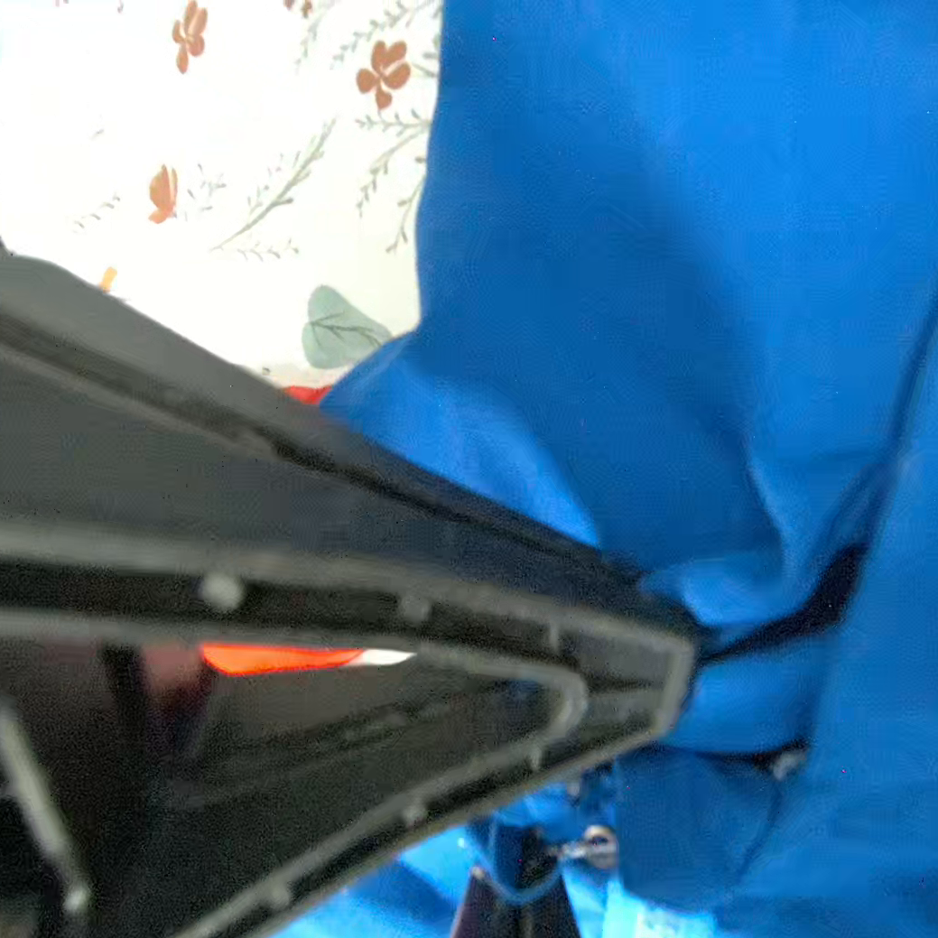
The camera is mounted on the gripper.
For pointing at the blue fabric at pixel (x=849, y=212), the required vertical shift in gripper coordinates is up.
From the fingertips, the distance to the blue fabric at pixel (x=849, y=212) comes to 9 cm.
